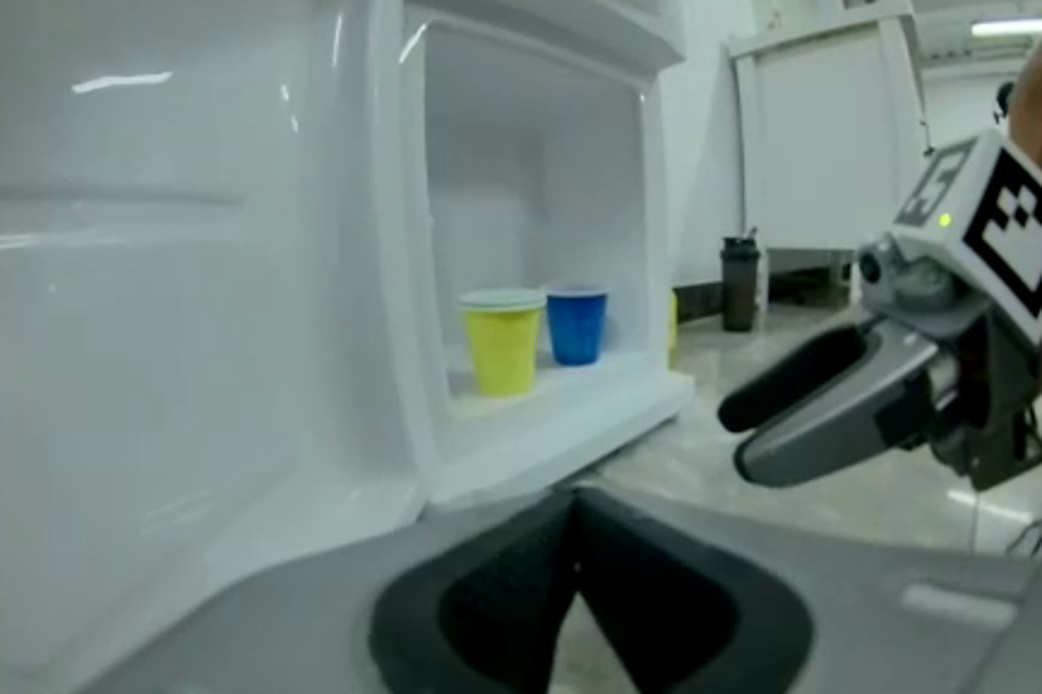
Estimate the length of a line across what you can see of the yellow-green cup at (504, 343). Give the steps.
Actual size ≈ 5.7 cm
Edges: (469, 343), (539, 343)
Size in the image = 539 − 469 = 70 px
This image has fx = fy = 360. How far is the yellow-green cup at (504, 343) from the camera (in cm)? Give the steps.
Distance from the camera = focal length × actual size ÷ size in the image = 360 × 5.7 ÷ 70 = 29.3 cm
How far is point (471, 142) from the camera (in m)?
0.40
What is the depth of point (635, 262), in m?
0.38
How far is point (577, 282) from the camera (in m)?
0.44
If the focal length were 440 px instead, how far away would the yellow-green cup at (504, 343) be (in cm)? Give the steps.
Distance from the camera = focal length × actual size ÷ size in the image = 440 × 5.7 ÷ 70 = 35.8 cm
